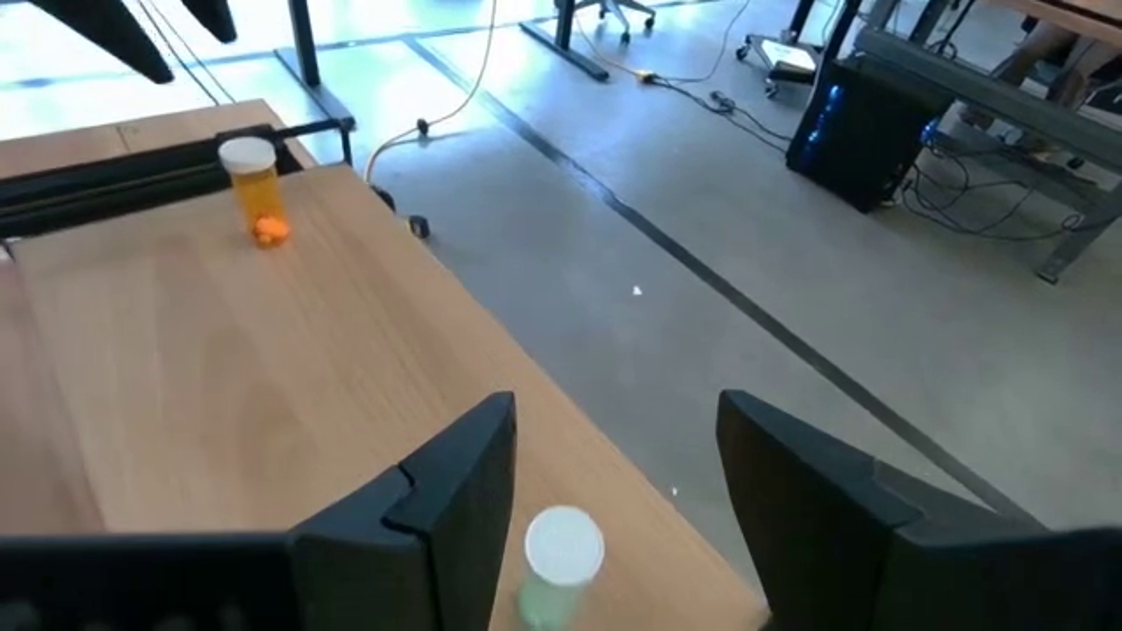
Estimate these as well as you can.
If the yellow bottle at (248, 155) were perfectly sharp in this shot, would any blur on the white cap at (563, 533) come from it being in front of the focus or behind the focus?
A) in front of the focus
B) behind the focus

A)

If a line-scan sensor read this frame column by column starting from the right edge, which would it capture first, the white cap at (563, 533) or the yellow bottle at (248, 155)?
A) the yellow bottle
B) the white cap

B)

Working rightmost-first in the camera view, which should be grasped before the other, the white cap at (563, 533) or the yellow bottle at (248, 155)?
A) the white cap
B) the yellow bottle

A)

